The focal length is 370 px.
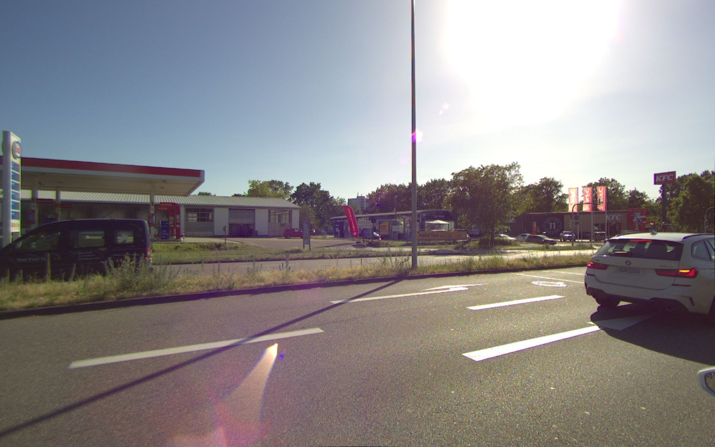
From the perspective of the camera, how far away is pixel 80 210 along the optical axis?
46.0m

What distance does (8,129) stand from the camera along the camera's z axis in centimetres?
1893

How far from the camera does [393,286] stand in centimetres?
881

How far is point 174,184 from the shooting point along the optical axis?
122 feet

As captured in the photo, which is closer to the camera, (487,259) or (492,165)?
(487,259)

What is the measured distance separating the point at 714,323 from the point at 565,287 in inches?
131

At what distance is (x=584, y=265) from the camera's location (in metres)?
6.66

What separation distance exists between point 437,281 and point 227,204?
50166 millimetres

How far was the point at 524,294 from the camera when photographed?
8.21 m

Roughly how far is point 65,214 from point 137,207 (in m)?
12.7

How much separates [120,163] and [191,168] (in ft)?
16.6

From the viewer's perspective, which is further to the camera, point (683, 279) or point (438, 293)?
point (438, 293)

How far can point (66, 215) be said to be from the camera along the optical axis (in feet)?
120

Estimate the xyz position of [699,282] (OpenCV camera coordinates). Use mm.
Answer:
(5210, 823, 5621)

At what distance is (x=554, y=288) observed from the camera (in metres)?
8.88

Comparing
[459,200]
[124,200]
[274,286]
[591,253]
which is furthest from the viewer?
[124,200]

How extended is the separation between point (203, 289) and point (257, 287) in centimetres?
112

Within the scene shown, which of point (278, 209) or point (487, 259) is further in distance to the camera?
point (278, 209)

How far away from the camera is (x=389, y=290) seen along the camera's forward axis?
8.51m

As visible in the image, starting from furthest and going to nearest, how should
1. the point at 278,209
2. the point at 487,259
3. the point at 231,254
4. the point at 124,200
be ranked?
the point at 278,209 > the point at 124,200 > the point at 231,254 > the point at 487,259

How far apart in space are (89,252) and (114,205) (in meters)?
46.3

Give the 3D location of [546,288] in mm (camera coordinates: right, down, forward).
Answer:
(4527, 1450, 8938)

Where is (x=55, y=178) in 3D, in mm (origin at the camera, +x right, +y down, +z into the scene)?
(-26809, -4043, 32273)
